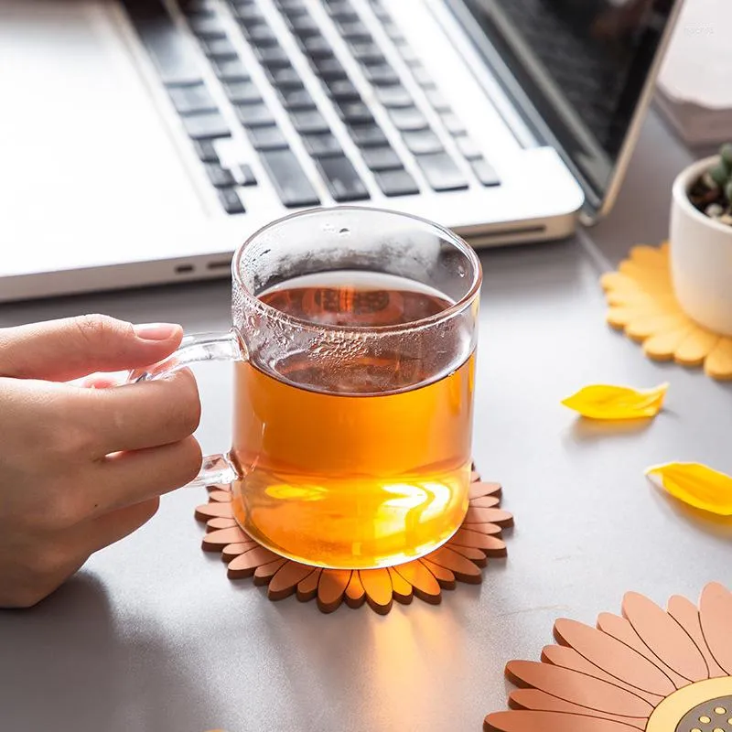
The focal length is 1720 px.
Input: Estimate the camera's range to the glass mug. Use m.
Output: 0.539
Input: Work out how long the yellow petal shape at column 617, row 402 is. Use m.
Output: 0.038
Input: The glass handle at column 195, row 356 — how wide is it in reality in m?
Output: 0.039
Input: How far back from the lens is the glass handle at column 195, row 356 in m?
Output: 0.555
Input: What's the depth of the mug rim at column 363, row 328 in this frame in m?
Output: 0.526
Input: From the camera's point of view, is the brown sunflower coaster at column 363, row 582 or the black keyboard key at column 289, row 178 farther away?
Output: black keyboard key
